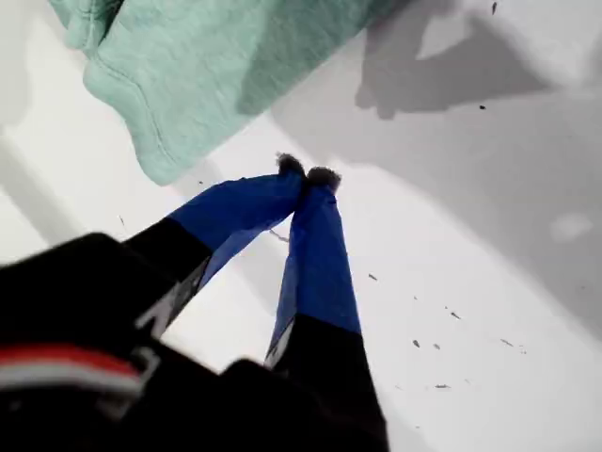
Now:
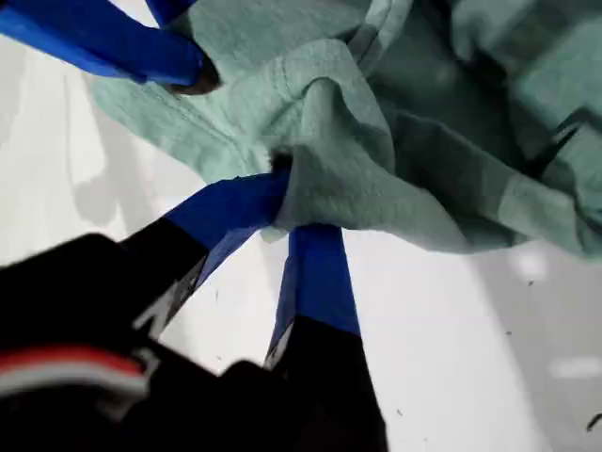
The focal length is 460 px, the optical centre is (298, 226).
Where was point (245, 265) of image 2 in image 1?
[139, 184]
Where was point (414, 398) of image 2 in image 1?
[385, 264]
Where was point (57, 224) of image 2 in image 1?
out of view
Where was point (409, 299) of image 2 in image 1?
[325, 135]
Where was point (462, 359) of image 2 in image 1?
[422, 186]
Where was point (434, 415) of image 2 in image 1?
[417, 276]
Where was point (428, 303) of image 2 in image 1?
[349, 128]
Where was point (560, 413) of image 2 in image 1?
[585, 206]
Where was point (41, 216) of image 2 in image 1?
out of view
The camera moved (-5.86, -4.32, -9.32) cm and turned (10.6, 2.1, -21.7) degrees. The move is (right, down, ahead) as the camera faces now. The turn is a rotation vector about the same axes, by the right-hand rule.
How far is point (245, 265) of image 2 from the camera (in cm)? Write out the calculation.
Same point in image 1: (139, 184)
Lens distortion: small
With the camera's turn undone = (139, 184) rotated by (-10.6, -2.1, 21.7) degrees = (133, 208)
Shift in x = 133 − 245 = -112 px
Pixels from centre = 133 − 298 = -165 px
Depth = (focal length × move right − pixels from centre × move ahead) ÷ shift = (460 × (-5.86) − (-165) × (-9.32)) ÷ (-112) = (-2695.6 − 1537.8) ÷ (-112) = -4233.4 ÷ (-112) = 37.8 cm
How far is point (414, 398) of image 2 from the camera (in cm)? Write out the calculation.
Same point in image 1: (385, 264)
Lens distortion: small
With the camera's turn undone = (385, 264) rotated by (-10.6, -2.1, 21.7) degrees = (334, 377)
Shift in x = 334 − 414 = -80 px
Pixels from centre = 334 − 298 = 36 px
Depth = (focal length × move right − pixels from centre × move ahead) ÷ shift = (460 × (-5.86) − 36 × (-9.32)) ÷ (-80) = (-2695.6 − (-335.52)) ÷ (-80) = -2360.08 ÷ (-80) = 29.5 cm
